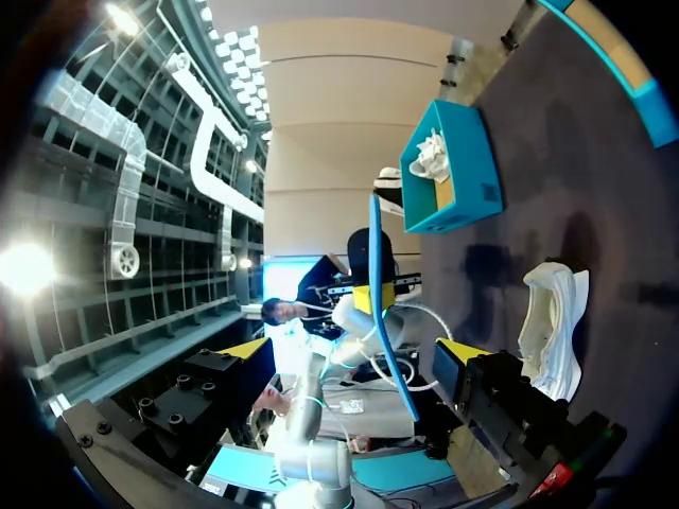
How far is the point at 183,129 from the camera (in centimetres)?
345.4

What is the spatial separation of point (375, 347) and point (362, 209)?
1.76 meters

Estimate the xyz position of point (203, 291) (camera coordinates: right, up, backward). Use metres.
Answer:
(-4.531, -0.904, -5.544)

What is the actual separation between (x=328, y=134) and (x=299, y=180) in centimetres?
60.5

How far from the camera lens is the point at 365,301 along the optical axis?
0.24 metres

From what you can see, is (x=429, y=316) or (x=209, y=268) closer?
(x=429, y=316)

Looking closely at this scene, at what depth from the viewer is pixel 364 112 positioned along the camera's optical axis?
201.5cm

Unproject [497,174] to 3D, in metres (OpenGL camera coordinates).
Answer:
(0.344, 0.209, -0.432)

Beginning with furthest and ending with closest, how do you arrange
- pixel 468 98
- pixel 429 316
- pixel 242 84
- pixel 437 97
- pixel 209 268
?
pixel 209 268
pixel 242 84
pixel 437 97
pixel 468 98
pixel 429 316

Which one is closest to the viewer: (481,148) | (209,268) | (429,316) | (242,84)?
(481,148)

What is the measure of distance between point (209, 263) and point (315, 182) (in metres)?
5.45

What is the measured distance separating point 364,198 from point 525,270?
1.88 meters

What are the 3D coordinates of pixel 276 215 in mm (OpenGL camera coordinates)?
(-760, 438, -2051)

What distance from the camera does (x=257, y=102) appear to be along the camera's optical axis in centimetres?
459.9

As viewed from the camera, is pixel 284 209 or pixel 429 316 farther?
pixel 284 209

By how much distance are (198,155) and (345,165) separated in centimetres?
377.2

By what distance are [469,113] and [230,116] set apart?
6.57 m

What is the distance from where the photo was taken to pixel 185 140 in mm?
3674

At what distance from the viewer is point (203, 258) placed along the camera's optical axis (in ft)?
18.00

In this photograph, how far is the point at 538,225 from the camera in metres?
0.32

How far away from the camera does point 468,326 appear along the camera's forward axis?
0.60 meters

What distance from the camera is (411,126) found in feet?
7.06

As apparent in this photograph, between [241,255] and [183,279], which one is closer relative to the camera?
[183,279]
